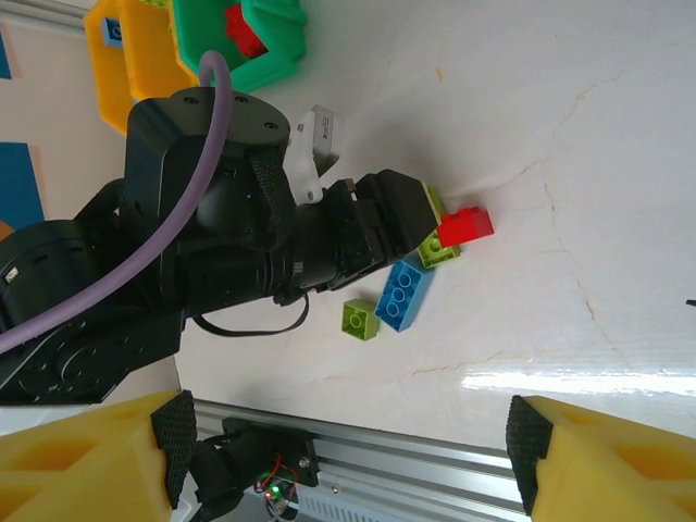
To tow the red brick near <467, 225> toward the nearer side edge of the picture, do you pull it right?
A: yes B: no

A

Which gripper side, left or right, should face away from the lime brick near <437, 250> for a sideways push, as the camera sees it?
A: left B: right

A

